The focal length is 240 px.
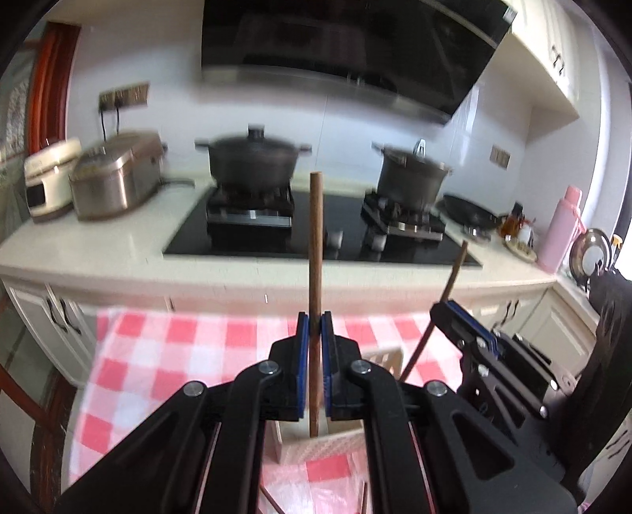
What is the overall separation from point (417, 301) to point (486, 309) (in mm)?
364

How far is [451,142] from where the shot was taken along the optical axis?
0.897 meters

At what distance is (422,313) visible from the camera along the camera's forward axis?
1.730 ft

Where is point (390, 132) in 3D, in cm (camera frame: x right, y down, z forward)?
(30.2, -51.1, 84.8)

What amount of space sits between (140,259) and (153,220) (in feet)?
0.587

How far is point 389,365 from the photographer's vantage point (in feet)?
0.811

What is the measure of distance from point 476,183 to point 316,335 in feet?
4.299

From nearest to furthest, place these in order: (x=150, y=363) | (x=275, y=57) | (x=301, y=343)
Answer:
(x=301, y=343) → (x=150, y=363) → (x=275, y=57)

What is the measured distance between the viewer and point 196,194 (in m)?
0.688

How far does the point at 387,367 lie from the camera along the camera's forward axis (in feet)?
0.816

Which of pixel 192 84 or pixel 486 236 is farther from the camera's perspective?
pixel 486 236

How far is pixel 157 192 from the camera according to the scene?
2.218ft

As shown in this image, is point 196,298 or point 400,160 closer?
point 196,298

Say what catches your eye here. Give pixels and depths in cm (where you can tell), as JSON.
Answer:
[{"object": "brown wooden chopstick", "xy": [316, 237]}, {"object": "counter", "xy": [98, 253]}, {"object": "white perforated holder", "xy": [316, 449], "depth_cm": 18.6}, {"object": "pan", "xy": [467, 209], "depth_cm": 85.2}, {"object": "pink flask", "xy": [563, 229]}]

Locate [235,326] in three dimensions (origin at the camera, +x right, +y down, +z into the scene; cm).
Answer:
(-14.7, 12.2, 42.2)

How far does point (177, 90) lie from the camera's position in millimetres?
613

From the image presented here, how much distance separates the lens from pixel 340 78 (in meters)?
0.614

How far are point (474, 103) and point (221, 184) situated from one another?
1.149 meters
